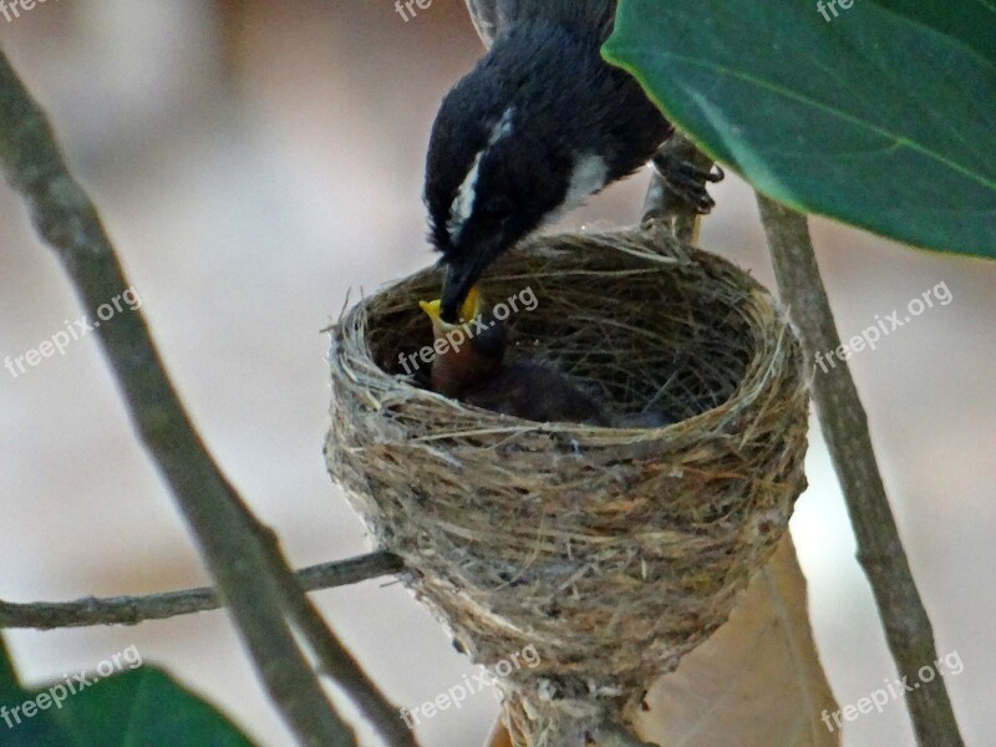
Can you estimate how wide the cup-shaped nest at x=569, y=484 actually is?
I'd estimate 58 millimetres.
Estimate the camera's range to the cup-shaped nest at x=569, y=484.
It's 217 millimetres away.
